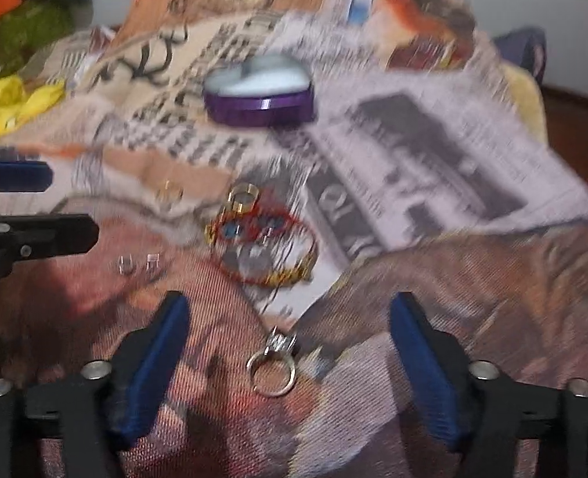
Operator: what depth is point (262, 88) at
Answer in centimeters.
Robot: 30 cm
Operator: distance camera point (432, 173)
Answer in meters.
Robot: 0.23 m
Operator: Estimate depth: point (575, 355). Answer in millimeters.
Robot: 140 mm
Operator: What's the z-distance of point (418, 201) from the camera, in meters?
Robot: 0.21 m
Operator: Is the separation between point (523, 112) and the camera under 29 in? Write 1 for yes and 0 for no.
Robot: 1
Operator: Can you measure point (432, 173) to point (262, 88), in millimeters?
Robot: 171 mm
